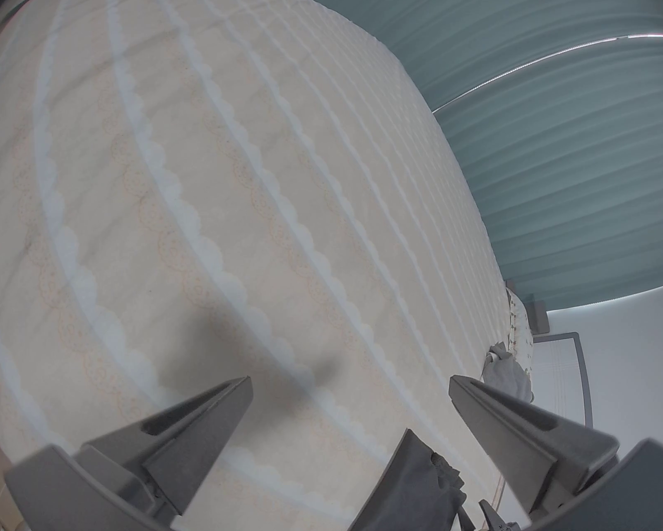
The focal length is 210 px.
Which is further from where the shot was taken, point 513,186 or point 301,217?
point 513,186

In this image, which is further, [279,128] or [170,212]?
[279,128]

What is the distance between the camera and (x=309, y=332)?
170 millimetres

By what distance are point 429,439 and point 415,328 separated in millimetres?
178

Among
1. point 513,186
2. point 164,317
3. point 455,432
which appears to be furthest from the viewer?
point 513,186

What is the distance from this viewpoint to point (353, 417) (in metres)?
0.174

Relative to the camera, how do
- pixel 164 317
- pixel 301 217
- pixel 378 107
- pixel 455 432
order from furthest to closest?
pixel 378 107
pixel 455 432
pixel 301 217
pixel 164 317

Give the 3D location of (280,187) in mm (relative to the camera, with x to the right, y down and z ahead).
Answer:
(-45, -69, 185)

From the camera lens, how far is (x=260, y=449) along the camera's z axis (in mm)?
117

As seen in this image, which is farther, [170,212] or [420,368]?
[420,368]

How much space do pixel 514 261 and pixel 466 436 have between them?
145.6 cm

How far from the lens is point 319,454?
14.2cm

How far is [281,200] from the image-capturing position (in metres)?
0.183

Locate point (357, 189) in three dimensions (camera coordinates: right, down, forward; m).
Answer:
(0.031, -0.094, 0.258)

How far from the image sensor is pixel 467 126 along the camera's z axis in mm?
1052

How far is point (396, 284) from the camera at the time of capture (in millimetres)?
265

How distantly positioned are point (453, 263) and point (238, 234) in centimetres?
44.8

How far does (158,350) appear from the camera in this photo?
10.1 cm

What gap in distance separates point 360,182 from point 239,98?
16.9 centimetres

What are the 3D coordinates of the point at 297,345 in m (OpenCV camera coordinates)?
(-0.027, 0.062, 0.160)

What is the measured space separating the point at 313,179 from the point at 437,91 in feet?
4.813

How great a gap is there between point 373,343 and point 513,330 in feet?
3.784

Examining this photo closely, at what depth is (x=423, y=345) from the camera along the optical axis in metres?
0.278
